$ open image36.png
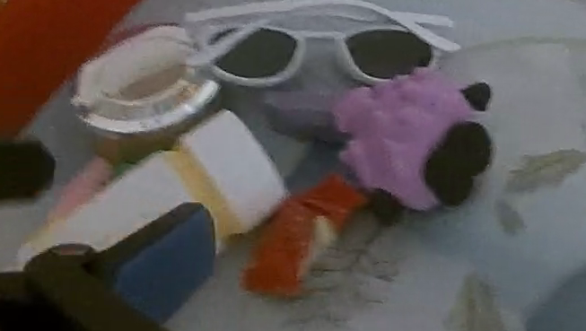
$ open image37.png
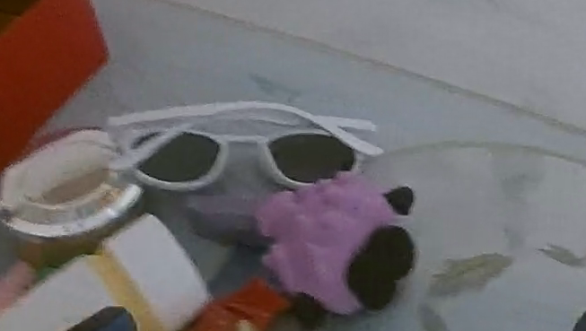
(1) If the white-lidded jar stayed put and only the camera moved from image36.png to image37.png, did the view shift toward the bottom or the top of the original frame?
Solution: the top
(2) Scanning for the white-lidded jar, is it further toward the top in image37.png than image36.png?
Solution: no
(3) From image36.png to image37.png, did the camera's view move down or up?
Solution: up
